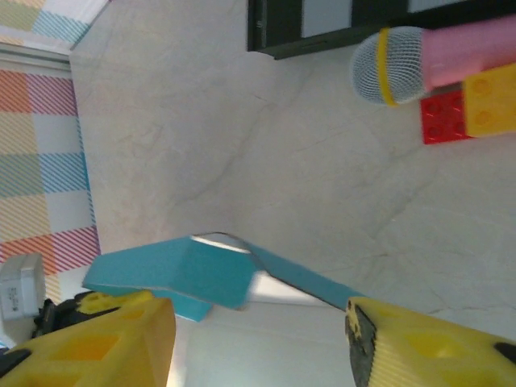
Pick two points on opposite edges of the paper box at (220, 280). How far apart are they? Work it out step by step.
Real size ≈ 3.1 cm
Endpoints: (217, 233), (223, 306)
Size in pixels = √((223 - 217)² + (306 - 233)²) = 73 px
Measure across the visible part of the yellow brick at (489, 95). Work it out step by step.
Real size ≈ 3.2 cm
Endpoints: (489, 70), (489, 135)
Size in pixels = 135 - 70 = 65 px
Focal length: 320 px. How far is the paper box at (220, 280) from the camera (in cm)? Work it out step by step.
Distance from the camera = focal length × real size / size in pixels = 320 × 3.1 / 73 = 13.6 cm
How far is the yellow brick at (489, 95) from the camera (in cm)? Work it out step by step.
Distance from the camera = focal length × real size / size in pixels = 320 × 3.2 / 65 = 15.8 cm
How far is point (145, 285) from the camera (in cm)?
15.4
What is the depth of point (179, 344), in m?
0.51
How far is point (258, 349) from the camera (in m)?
0.39
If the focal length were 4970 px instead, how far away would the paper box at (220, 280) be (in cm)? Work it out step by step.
Distance from the camera = focal length × real size / size in pixels = 4970 × 3.1 / 73 = 211.1 cm
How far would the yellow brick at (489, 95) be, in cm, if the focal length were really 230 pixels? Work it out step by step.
Distance from the camera = focal length × real size / size in pixels = 230 × 3.2 / 65 = 11.3 cm
